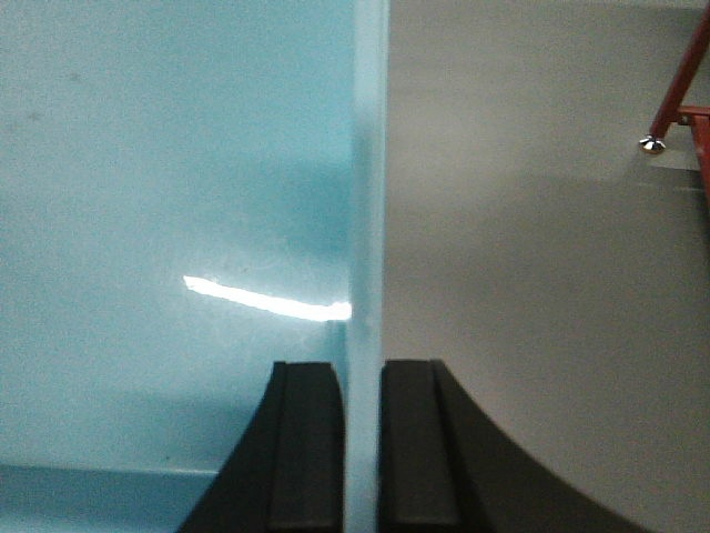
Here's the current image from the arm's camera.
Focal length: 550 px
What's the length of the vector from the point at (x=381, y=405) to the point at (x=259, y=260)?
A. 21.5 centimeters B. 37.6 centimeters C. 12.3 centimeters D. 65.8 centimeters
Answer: C
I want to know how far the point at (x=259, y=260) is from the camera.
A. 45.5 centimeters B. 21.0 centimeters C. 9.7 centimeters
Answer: B
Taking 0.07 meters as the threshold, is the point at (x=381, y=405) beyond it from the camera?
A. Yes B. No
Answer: A
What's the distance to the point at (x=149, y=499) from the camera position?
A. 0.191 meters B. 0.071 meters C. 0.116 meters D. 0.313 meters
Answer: A
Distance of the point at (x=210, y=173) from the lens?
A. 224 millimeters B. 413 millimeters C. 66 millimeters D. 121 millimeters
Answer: A
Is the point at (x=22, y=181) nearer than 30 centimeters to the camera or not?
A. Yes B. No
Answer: A
